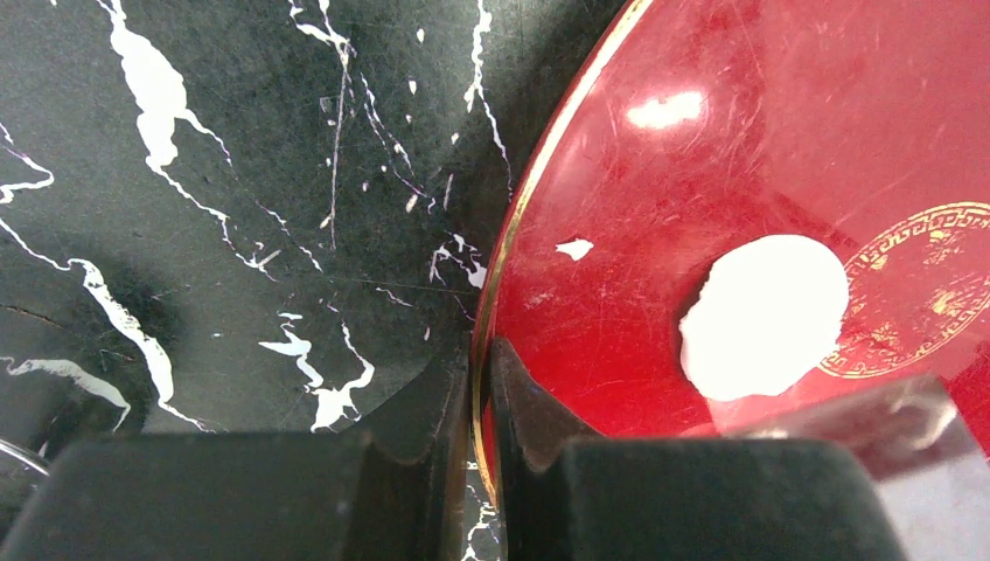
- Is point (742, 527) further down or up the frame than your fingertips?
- Point (742, 527) is further down in the frame.
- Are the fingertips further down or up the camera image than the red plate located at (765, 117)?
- In the camera image, the fingertips appear further down.
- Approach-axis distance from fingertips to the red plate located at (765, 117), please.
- Around 2.9 cm to go.
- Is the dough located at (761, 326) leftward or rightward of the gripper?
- My answer: right.
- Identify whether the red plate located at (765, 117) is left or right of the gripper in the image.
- For the red plate located at (765, 117), it's right.
